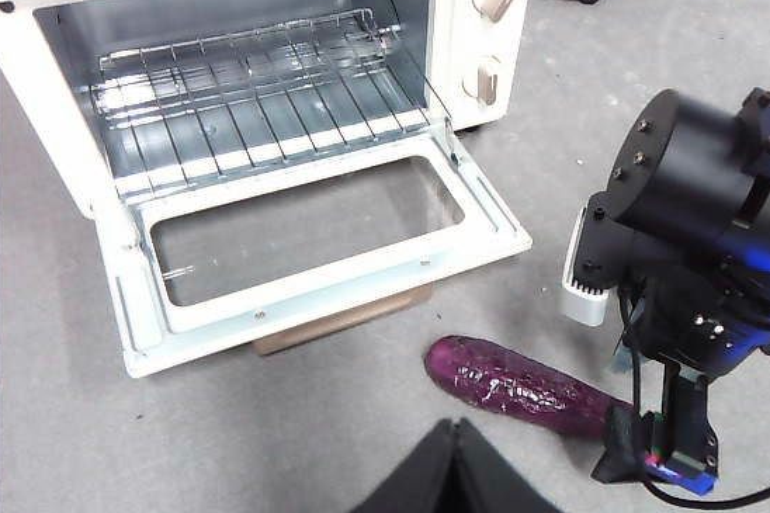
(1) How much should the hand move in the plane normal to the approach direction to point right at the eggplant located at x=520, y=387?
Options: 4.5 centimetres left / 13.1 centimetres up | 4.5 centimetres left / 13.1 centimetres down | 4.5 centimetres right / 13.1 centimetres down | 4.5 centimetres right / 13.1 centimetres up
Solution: 4.5 centimetres right / 13.1 centimetres down
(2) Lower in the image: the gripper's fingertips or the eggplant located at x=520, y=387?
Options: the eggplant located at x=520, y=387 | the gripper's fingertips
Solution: the gripper's fingertips
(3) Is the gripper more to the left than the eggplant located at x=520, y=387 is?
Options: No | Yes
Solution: Yes
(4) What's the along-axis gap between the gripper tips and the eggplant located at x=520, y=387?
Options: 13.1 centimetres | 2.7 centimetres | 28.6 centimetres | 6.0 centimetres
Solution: 28.6 centimetres
